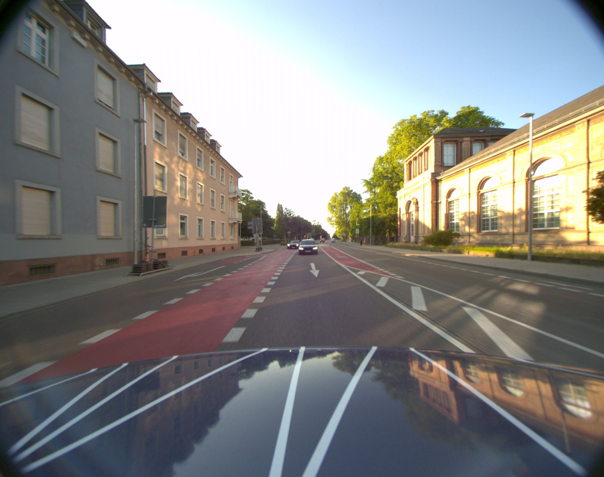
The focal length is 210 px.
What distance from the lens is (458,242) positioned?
2596 cm

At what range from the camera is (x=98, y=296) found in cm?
702

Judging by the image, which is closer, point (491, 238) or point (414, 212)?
point (491, 238)

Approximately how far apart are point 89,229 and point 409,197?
40.4m

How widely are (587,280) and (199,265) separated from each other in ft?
60.6

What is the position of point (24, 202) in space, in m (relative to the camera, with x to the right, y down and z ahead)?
(-10.49, -1.45, 7.99)

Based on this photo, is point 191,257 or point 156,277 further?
point 191,257

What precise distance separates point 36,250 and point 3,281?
53.4 inches

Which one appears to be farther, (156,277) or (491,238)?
(491,238)

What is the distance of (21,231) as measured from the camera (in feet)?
25.4

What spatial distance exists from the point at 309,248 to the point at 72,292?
53.7 feet

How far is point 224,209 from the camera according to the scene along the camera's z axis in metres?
26.9

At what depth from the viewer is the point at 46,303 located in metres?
6.08

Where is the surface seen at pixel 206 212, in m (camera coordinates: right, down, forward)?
(-10.01, -2.88, 21.86)

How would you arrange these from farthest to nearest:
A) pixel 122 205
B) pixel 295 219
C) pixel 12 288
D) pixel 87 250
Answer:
pixel 295 219
pixel 122 205
pixel 87 250
pixel 12 288

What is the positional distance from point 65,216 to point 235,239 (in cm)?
2138

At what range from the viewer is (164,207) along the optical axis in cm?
1060

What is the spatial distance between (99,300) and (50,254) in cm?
463

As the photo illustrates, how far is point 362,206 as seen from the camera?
5782 centimetres

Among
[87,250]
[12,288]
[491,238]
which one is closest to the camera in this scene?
[12,288]

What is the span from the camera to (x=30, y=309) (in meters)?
5.62

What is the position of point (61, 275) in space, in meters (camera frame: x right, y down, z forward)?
(-10.26, 1.47, 9.00)

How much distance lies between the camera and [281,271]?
10.9 m
